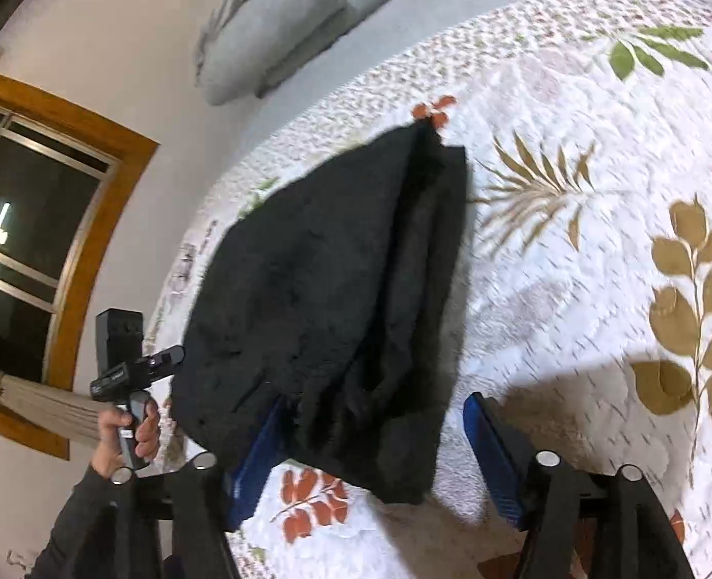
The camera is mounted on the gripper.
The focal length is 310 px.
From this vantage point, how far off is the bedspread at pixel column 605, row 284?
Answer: about 4.0 inches
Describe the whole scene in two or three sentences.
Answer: A folded black cloth rests on a pale cover printed with leaves in green, brown and red, and two dark gripper fingers with blue pads reach in from the bottom. At the left, a hand holds a black device in front of a light wall and a wood-framed window. Some grey fabric sits near the top of the view.
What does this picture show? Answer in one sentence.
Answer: A folded black cloth lies on a white leaf-patterned cover, with black gripper fingers in the foreground and a hand holding a device at the left.
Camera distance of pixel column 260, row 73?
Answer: about 34.8 inches
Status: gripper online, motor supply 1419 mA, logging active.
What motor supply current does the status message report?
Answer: 1419 mA
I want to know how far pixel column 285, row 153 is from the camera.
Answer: about 20.7 inches
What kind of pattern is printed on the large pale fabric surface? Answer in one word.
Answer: Floral
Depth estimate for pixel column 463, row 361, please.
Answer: about 5.5 inches
